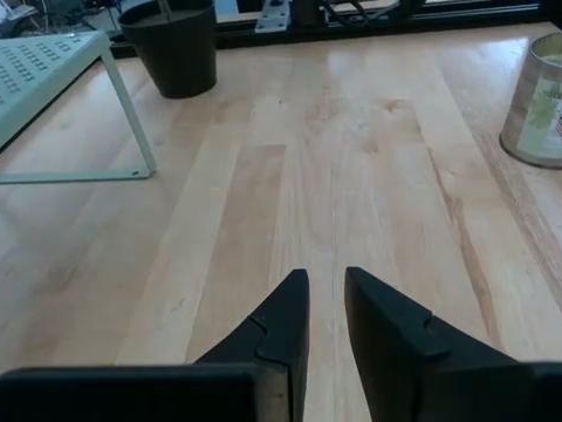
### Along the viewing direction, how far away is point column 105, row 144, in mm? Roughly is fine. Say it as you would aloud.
Four hundred forty-eight millimetres.

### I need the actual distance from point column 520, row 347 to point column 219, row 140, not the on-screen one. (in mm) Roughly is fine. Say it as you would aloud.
Three hundred thirty-five millimetres.

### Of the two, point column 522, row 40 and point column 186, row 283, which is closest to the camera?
Point column 186, row 283.

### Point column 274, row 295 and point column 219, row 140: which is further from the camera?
Point column 219, row 140.

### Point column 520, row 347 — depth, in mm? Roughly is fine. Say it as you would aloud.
Two hundred nineteen millimetres.

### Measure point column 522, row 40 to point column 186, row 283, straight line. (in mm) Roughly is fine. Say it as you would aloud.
Five hundred fifty millimetres.

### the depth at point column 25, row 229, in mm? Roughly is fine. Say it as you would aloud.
Three hundred fifty-three millimetres.

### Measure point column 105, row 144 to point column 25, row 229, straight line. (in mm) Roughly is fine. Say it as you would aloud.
One hundred thirty-eight millimetres.

